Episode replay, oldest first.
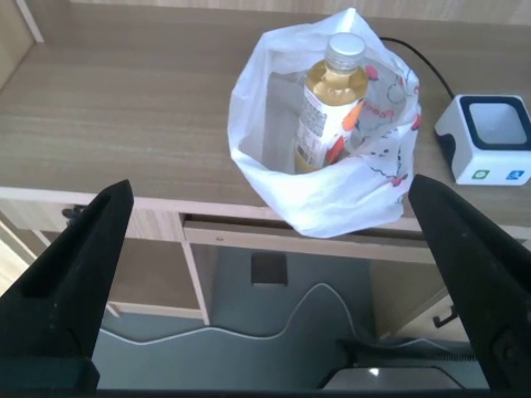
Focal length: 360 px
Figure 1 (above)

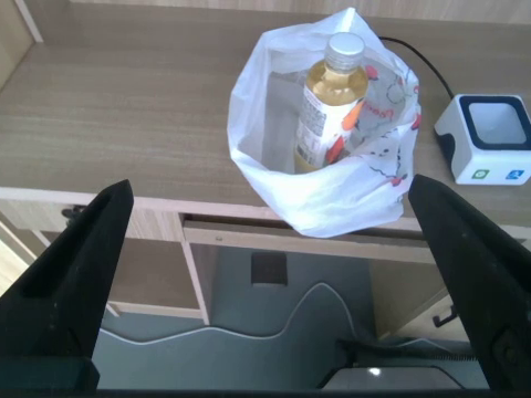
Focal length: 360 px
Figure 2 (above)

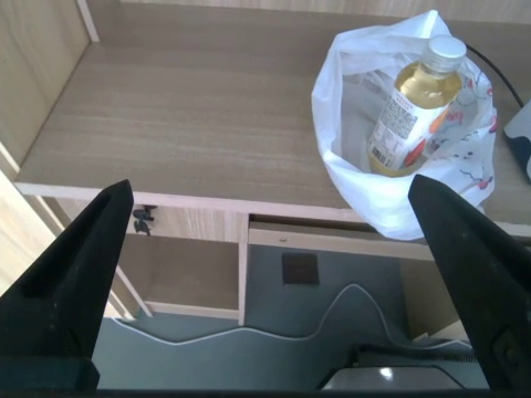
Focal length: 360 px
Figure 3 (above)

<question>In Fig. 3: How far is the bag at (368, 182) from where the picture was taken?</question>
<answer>Approx. 388 mm.</answer>
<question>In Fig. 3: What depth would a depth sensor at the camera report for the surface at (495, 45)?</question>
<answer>Approx. 709 mm.</answer>
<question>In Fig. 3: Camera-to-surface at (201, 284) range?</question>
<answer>Approx. 995 mm.</answer>
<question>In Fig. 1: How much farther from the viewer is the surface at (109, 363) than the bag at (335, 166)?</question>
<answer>Approx. 564 mm.</answer>
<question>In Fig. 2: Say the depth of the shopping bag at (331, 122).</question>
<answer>Approx. 425 mm.</answer>
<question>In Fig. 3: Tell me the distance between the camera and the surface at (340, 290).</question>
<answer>Approx. 1139 mm.</answer>
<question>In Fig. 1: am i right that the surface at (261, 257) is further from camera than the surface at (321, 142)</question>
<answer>Yes.</answer>
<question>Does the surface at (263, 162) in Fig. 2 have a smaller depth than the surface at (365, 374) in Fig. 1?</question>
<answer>Yes.</answer>
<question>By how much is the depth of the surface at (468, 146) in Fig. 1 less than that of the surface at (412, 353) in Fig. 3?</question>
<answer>560 mm.</answer>
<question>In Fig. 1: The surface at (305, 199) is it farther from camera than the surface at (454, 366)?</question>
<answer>No.</answer>
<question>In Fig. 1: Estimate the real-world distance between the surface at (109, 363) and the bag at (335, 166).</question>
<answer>Approx. 902 mm.</answer>
